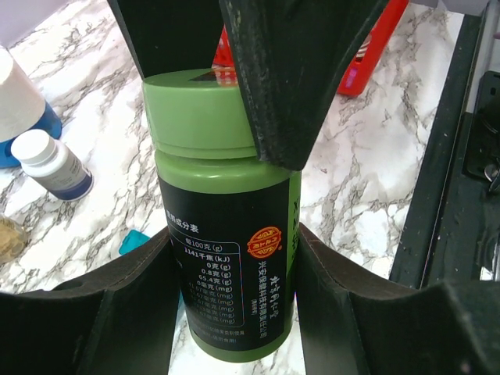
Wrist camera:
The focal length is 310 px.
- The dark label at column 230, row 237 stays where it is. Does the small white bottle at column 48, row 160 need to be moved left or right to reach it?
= right
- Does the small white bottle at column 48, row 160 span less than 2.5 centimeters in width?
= no
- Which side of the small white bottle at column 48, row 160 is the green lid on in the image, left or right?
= right
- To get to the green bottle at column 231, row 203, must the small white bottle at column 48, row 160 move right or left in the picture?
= right
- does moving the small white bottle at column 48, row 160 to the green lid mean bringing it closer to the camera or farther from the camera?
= closer
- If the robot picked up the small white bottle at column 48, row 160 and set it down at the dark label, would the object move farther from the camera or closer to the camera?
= closer
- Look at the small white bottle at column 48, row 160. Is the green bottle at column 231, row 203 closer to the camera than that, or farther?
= closer
